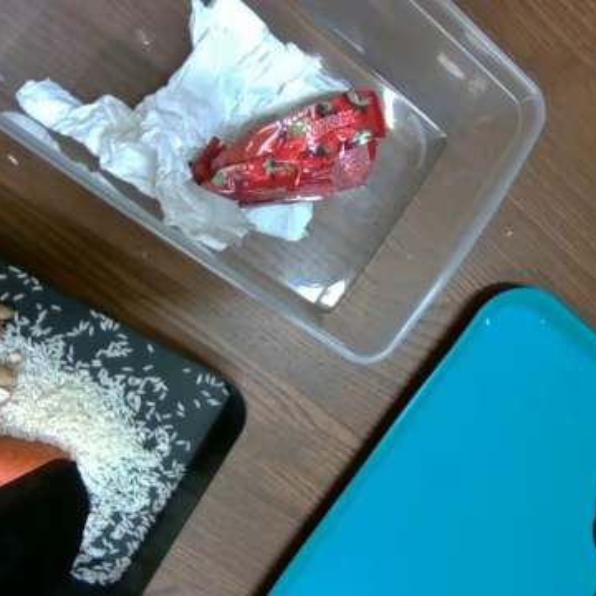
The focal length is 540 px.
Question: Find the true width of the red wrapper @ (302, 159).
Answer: Approximately 0.048 m.

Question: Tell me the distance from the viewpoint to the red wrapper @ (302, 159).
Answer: Approximately 0.310 m.

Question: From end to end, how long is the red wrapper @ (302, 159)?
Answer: Approximately 0.114 m.

